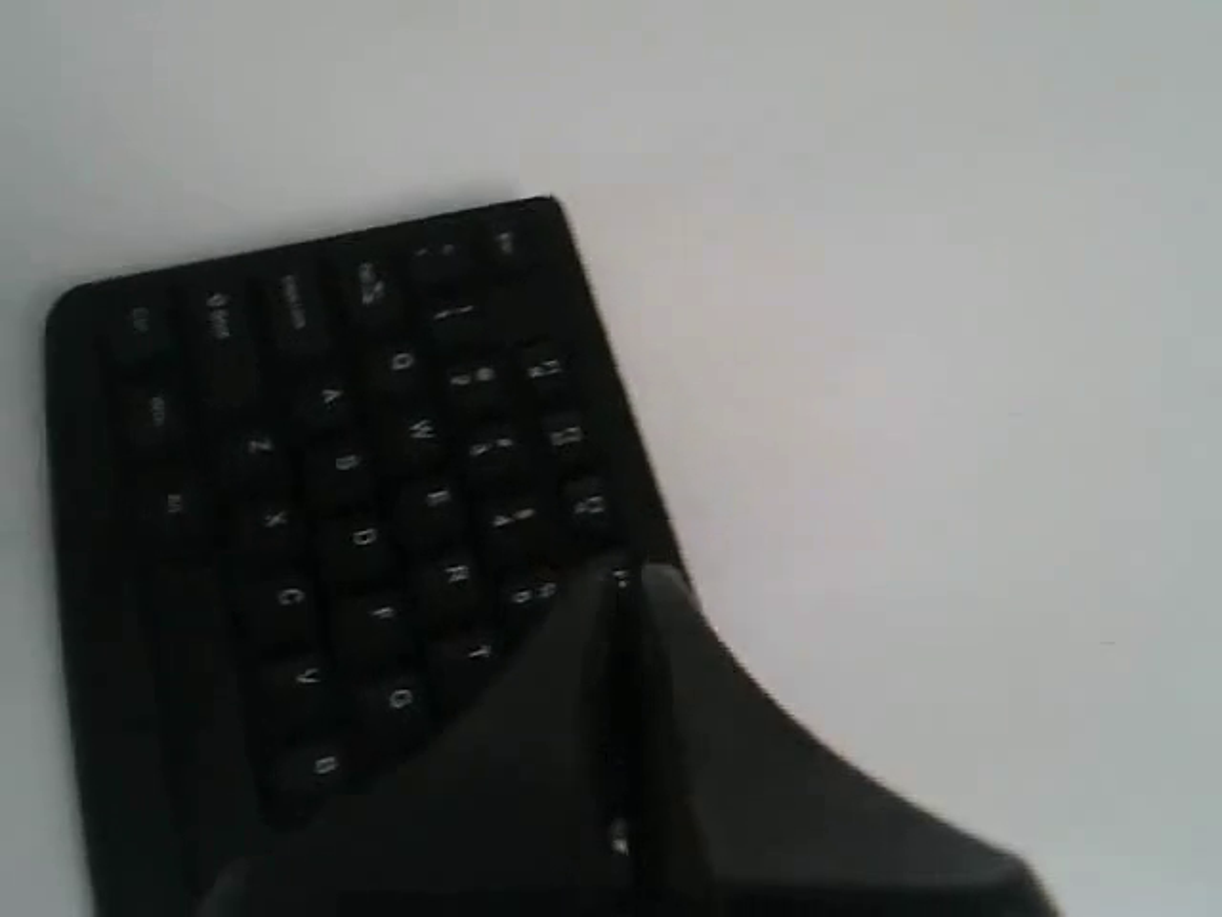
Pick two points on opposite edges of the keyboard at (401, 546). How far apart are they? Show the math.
Real span ~ 14.2 cm
Edge pixels: (59, 613), (659, 497)
Apparent span = sqrt((659 - 59)**2 + (613 - 497)**2) = 611 px
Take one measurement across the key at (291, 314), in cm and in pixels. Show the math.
Real span ~ 1.4 cm
Edge pixels: (269, 318), (324, 310)
Apparent span = sqrt((324 - 269)**2 + (318 - 310)**2) = 56 px
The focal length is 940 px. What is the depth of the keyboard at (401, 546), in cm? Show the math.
Distance from the camera = focal length * real span / apparent span = 940 * 14.2 / 611 = 21.8 cm
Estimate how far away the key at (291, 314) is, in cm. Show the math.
Distance from the camera = focal length * real span / apparent span = 940 * 1.4 / 56 = 23.5 cm
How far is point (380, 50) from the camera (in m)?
0.296
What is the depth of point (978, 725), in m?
0.247
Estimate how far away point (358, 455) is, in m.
0.229
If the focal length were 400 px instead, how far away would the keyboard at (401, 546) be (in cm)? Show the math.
Distance from the camera = focal length * real span / apparent span = 400 * 14.2 / 611 = 9.3 cm
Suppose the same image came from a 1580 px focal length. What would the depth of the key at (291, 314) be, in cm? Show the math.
Distance from the camera = focal length * real span / apparent span = 1580 * 1.4 / 56 = 39.5 cm
